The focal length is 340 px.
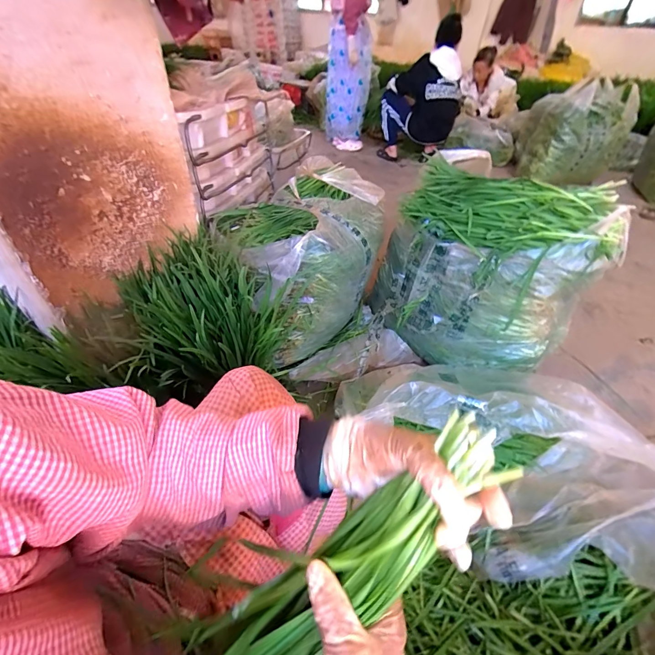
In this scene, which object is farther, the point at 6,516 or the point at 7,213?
the point at 7,213

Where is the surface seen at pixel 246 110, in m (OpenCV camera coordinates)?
(-0.221, -0.588, 0.915)

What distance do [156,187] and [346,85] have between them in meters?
2.09

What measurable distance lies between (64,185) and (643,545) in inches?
43.17

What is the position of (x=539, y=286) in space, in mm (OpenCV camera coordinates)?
(470, -92, 749)

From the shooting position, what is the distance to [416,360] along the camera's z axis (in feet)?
3.35

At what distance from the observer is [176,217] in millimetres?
722

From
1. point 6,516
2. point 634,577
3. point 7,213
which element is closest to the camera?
point 6,516

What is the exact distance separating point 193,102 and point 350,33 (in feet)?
5.89

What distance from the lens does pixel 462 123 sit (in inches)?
88.34

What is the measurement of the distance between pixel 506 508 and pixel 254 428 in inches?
7.81

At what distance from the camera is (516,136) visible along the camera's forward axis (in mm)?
2283

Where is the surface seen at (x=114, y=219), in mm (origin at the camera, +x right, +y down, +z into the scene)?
(-370, -188, 585)

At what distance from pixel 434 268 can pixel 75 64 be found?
753 millimetres

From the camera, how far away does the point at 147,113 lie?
0.59m

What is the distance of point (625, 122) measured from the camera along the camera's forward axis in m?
1.75

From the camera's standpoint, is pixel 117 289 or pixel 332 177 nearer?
pixel 117 289

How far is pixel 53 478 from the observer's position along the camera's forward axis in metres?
0.20

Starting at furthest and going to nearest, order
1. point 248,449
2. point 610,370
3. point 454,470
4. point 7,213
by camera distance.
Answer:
point 610,370
point 7,213
point 248,449
point 454,470

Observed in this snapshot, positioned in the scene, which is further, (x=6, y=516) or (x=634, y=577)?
(x=634, y=577)

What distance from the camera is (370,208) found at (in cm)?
96.0

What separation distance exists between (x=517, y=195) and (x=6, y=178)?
36.00 inches

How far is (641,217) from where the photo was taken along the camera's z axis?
69.88 inches
